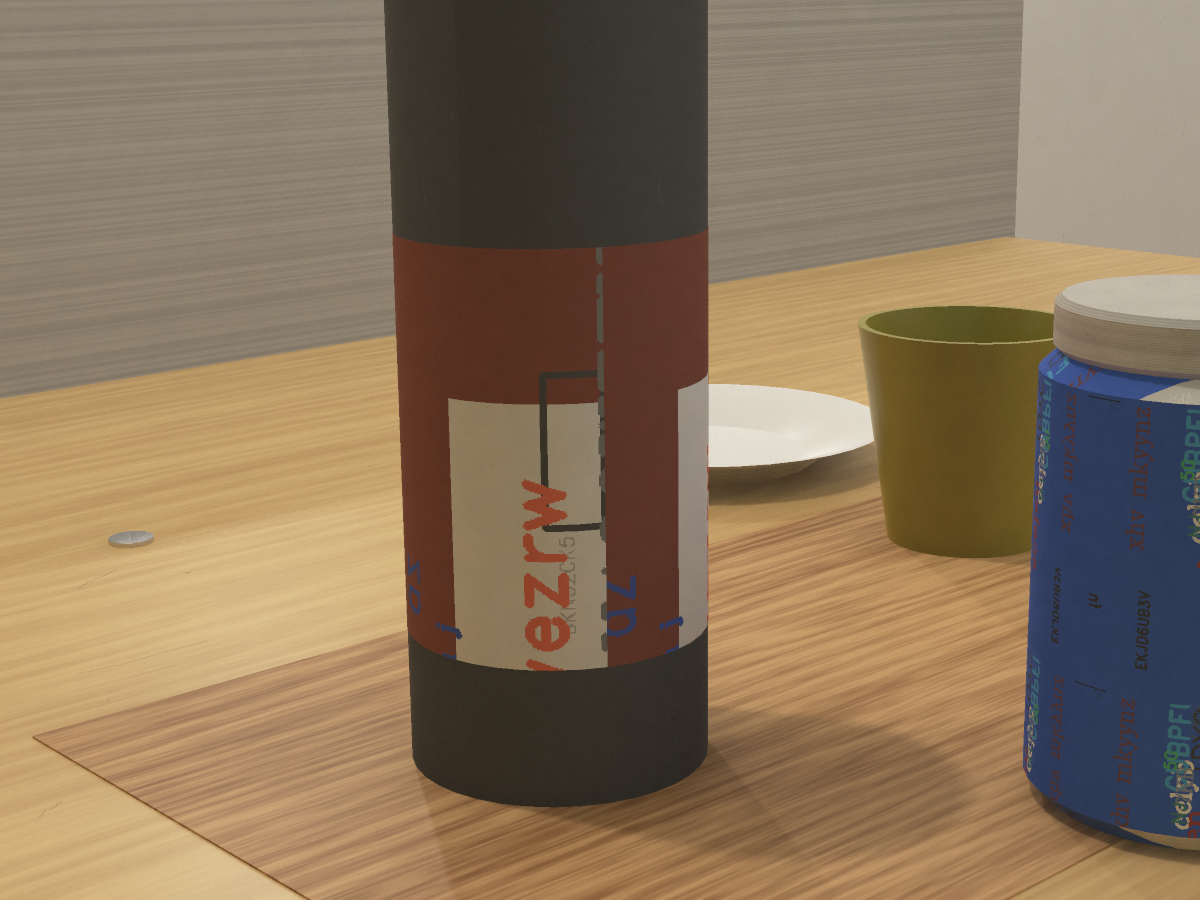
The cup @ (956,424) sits 75 centimeters from the camera.
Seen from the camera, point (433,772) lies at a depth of 56 centimeters.
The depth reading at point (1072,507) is 51 centimeters.
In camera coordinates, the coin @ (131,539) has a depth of 80 centimeters.
